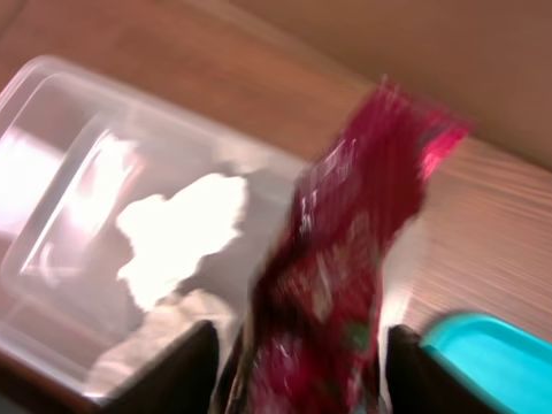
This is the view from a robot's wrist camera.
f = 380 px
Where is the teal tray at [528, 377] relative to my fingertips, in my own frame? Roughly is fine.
Right by 19cm, down by 19cm, forward by 14cm.
